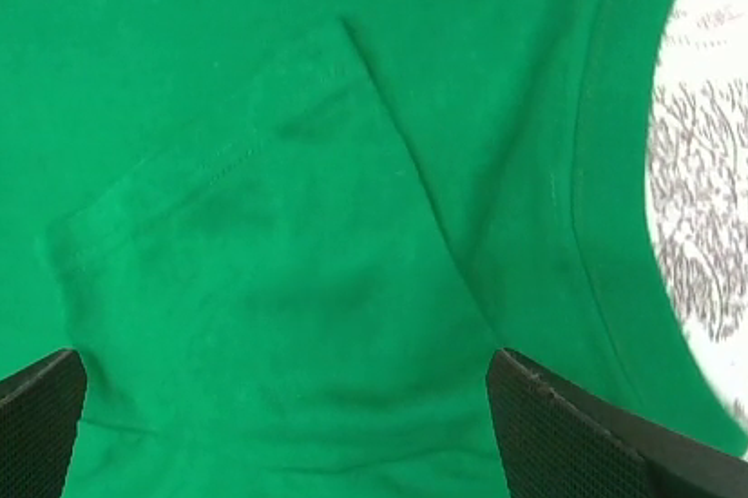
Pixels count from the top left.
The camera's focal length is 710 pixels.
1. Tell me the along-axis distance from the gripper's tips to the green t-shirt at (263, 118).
4.9in.
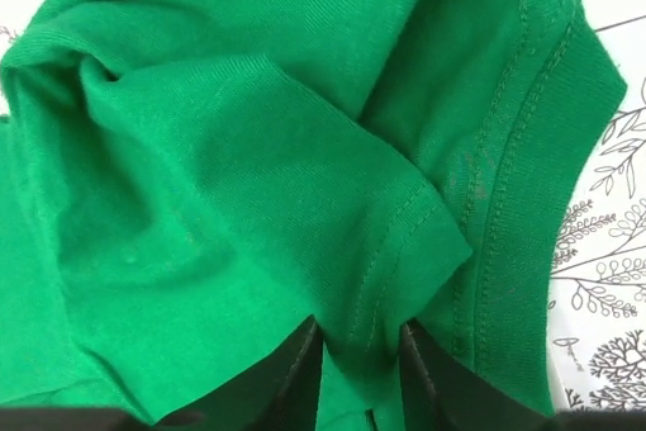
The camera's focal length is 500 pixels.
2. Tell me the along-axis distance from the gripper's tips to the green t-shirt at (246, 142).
0.7in.
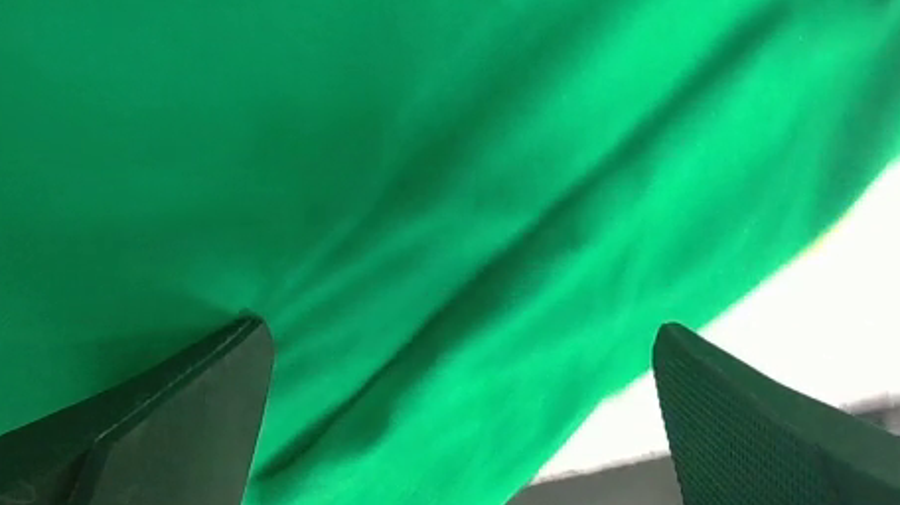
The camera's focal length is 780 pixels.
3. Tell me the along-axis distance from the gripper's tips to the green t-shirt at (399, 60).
0.5in.
